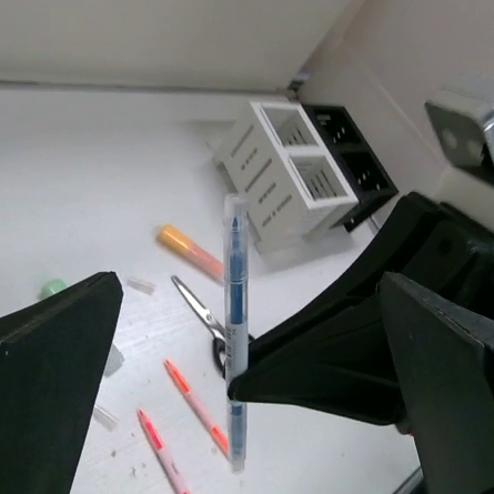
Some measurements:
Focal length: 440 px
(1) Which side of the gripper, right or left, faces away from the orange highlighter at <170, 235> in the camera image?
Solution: right
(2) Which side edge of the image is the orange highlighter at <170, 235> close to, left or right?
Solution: left
